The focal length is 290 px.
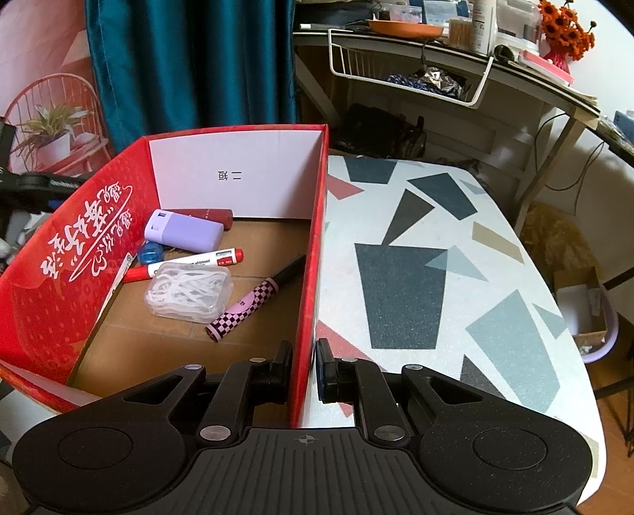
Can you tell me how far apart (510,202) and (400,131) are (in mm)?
524

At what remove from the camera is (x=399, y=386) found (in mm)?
85

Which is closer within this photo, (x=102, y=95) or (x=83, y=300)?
(x=83, y=300)

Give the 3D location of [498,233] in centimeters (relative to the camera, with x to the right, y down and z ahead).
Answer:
(28.7, -6.5, 36.9)

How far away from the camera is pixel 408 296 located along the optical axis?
0.941 ft

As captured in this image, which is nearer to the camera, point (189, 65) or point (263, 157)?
point (263, 157)

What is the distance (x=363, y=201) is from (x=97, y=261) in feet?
1.14

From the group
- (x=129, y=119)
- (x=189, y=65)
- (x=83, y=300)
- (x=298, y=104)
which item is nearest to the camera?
(x=83, y=300)

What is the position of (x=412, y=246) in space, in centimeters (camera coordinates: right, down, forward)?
(12.9, -3.7, 34.1)

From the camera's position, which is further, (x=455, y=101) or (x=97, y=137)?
(x=97, y=137)

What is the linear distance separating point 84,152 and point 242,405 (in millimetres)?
1193

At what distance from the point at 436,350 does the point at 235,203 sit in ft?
0.90

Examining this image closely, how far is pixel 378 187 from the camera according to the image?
438 mm

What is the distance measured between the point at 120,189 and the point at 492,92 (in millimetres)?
1101

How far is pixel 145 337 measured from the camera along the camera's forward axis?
0.794 ft

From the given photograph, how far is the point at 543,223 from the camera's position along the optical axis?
2.450ft

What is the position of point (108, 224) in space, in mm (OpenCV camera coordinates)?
(-201, -54, 251)

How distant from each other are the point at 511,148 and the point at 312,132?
946mm

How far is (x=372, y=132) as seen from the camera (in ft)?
2.77

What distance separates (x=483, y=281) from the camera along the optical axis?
0.30 metres

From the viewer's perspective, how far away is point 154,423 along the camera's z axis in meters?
0.06

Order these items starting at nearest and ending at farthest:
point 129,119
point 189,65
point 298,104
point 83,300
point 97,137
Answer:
1. point 83,300
2. point 189,65
3. point 129,119
4. point 298,104
5. point 97,137

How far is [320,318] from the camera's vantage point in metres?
0.27
